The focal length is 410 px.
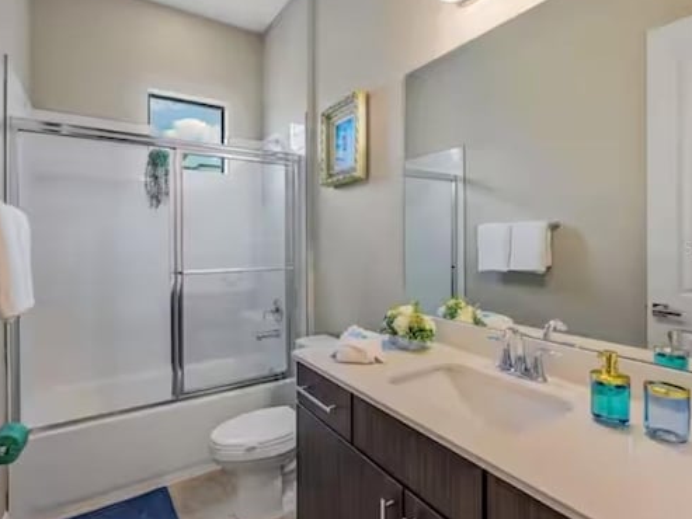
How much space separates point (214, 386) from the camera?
2.59 metres

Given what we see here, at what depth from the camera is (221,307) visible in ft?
9.98

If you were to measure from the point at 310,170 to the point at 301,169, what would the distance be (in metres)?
0.10

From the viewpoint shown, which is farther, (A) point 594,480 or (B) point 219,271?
(B) point 219,271

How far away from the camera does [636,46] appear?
1131mm

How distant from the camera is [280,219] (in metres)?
2.99

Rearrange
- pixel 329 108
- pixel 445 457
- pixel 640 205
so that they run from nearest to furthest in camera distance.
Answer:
pixel 445 457 → pixel 640 205 → pixel 329 108

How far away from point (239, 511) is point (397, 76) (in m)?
2.20

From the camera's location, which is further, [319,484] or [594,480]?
[319,484]

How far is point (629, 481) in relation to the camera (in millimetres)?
756

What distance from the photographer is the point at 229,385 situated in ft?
8.60

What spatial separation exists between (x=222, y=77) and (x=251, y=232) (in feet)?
4.23

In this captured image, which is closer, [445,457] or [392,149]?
[445,457]

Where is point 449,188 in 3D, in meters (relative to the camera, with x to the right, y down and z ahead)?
(0.42, -0.29, 1.71)

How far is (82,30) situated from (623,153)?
3.20 metres

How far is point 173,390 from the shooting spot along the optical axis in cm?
250

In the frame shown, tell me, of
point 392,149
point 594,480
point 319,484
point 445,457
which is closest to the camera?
point 594,480

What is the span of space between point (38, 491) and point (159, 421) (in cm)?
59

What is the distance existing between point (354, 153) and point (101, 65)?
197cm

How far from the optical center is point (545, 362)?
1.32 meters

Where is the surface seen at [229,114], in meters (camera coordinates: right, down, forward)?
(-0.97, -1.21, 3.31)

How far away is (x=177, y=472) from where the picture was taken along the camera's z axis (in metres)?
2.28

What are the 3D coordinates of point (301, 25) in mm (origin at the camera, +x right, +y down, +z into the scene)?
(-316, -1611, 2766)
